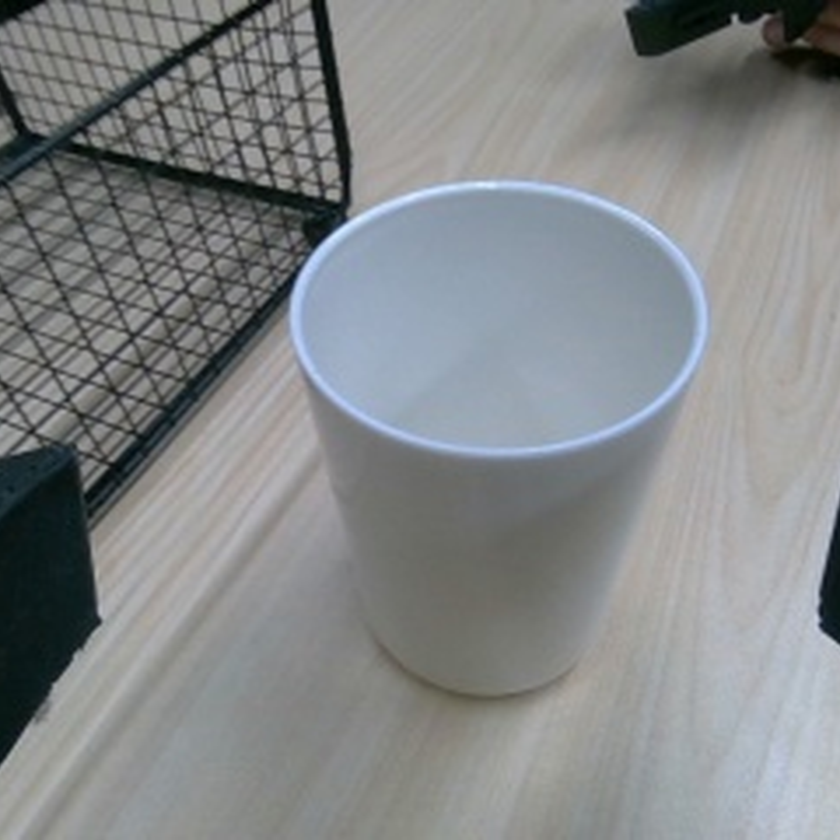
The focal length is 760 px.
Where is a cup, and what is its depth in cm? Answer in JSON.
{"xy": [498, 306], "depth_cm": 17.6}
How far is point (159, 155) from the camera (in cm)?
38.5
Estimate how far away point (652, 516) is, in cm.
21.9
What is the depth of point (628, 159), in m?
0.349
